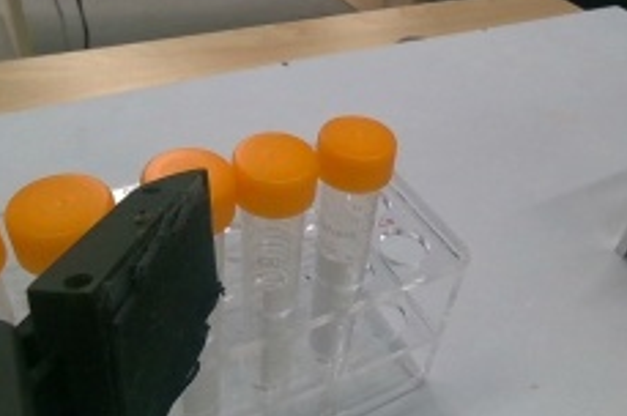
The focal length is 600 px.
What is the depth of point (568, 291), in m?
0.295
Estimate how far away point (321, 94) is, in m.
0.407
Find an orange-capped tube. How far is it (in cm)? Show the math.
Position in the image: (53, 209)
Endpoints: (15, 246), (92, 176)
Size in pixels = sqrt((92 - 15)**2 + (246 - 176)**2) = 104 px
True size ~ 2.0 cm
Depth = focal length * true size / size in pixels = 600 * 2.0 / 104 = 11.5 cm
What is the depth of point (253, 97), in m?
0.392
